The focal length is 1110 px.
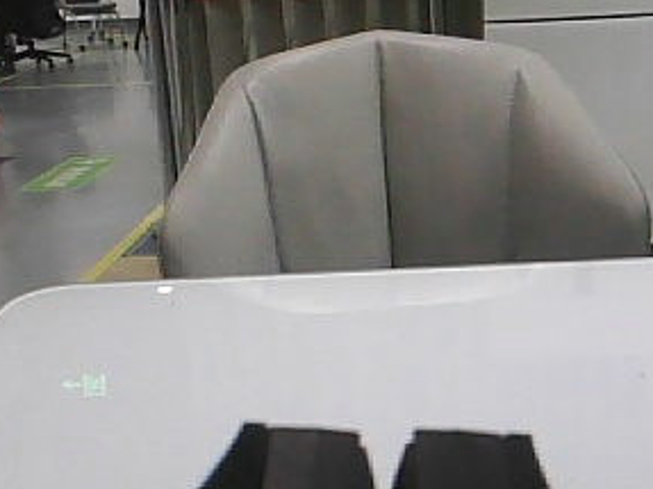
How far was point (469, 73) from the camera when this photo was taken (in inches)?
46.70

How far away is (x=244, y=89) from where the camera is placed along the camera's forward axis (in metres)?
1.185

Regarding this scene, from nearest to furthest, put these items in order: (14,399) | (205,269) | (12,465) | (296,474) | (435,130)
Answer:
(296,474) < (12,465) < (14,399) < (205,269) < (435,130)

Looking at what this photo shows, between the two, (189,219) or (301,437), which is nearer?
(301,437)

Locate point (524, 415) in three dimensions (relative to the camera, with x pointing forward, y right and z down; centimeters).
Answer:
(63.5, 11.4, 9.8)

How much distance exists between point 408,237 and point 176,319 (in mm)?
416

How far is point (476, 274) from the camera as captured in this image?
90.5cm

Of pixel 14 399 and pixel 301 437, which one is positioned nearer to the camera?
pixel 301 437

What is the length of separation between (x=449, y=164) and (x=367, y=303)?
372mm

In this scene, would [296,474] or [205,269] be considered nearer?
[296,474]

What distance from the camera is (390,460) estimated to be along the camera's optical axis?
59.2 cm

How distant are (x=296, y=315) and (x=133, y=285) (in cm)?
17.1

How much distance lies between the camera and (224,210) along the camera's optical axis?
1115 mm

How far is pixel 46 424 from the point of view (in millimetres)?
676

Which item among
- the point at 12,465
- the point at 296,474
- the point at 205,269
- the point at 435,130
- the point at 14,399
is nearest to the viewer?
the point at 296,474

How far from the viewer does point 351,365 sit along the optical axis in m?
0.729

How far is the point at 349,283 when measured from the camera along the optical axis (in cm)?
90.4

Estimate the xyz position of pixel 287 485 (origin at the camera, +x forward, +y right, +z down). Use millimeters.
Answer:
(103, -4, 22)

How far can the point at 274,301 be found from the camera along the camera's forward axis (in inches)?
34.32

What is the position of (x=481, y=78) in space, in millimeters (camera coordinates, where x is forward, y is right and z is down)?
(1183, 165, -177)

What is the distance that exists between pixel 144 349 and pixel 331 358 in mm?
138

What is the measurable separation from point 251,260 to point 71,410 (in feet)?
1.500

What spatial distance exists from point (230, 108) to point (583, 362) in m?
0.580
